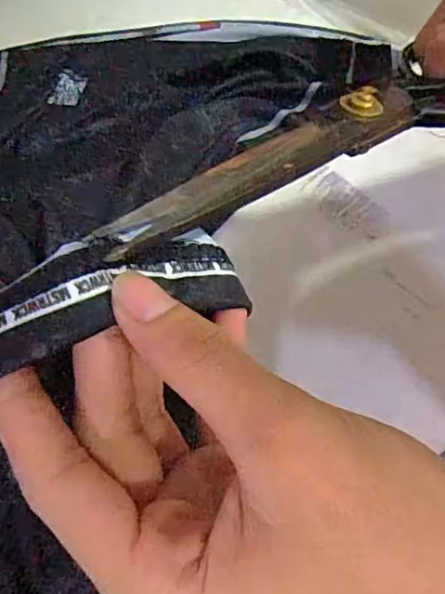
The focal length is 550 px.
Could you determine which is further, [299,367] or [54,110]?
[54,110]

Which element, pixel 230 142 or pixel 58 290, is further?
pixel 230 142

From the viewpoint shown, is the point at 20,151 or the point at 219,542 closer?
the point at 219,542

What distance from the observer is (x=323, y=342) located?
1.298 ft

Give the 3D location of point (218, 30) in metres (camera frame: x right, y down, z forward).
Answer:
(-0.004, -0.284, 0.581)

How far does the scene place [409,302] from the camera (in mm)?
404

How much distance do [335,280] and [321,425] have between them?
0.304 m

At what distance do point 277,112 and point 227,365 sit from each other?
42.3cm

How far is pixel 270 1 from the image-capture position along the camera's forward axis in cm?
62.0

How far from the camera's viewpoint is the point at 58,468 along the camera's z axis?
0.406 feet

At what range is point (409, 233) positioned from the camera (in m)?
0.431

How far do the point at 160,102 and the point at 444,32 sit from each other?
35.0 cm

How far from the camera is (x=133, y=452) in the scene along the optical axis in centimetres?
14.2

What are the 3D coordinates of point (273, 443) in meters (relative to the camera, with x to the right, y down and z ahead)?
(0.011, 0.032, 0.119)

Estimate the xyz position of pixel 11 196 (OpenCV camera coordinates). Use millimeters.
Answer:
(-188, -89, 487)

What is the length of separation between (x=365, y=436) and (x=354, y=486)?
0.013 metres

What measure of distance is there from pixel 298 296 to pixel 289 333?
0.103ft

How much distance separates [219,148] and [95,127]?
5.07 inches

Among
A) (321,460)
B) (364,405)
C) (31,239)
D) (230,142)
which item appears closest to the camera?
(321,460)

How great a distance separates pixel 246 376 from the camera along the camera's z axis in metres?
0.130

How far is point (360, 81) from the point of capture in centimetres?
48.3

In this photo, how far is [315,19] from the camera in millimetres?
593

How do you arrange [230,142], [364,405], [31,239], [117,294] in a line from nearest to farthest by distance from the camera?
1. [117,294]
2. [364,405]
3. [31,239]
4. [230,142]
